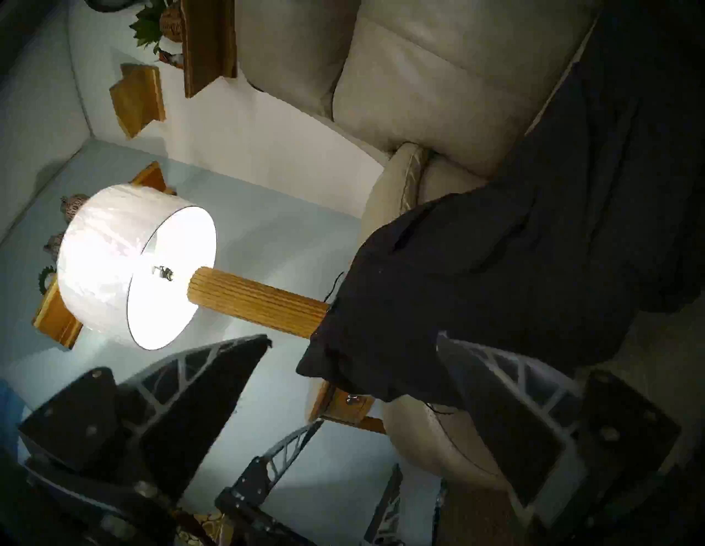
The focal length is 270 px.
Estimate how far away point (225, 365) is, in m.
0.088
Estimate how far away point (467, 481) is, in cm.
24.9
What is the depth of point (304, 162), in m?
1.329
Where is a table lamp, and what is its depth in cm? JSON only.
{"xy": [150, 291], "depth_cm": 79.4}
